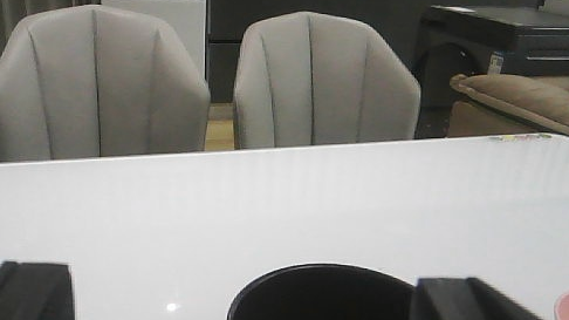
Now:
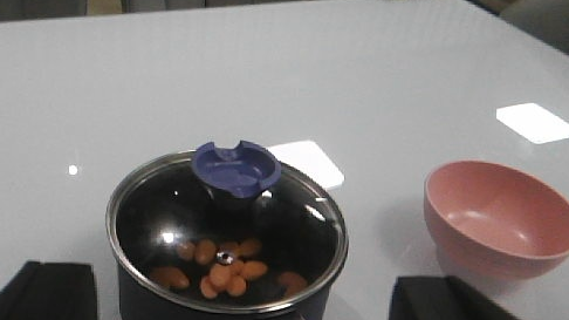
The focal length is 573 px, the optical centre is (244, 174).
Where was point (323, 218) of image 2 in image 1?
out of view
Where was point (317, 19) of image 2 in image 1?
[424, 157]
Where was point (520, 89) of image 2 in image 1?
out of view
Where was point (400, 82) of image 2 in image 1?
[516, 216]
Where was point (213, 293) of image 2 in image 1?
out of view
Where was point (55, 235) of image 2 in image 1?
out of view
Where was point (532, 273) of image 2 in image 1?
out of view
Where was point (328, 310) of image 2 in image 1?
out of view
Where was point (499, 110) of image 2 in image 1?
out of view
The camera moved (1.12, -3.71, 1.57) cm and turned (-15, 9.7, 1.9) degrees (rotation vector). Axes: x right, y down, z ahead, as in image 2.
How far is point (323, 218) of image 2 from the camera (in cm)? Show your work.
In image 1: out of view, so can't triangulate
Depth: about 42.3 cm
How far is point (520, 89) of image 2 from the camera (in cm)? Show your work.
In image 1: out of view, so can't triangulate
Depth: about 82.6 cm
